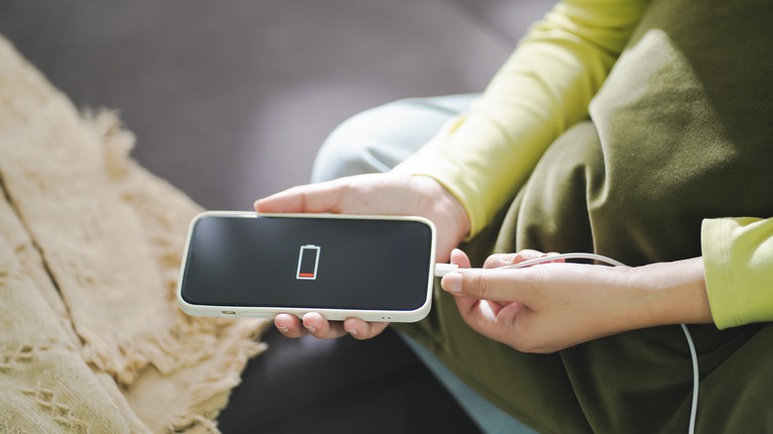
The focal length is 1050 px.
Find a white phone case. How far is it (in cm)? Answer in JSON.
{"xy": [308, 274], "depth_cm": 62.3}
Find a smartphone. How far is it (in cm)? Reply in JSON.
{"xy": [308, 267], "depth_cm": 62.6}
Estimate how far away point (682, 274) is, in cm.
56.9
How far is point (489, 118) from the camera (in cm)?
69.9
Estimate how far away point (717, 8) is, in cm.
60.9
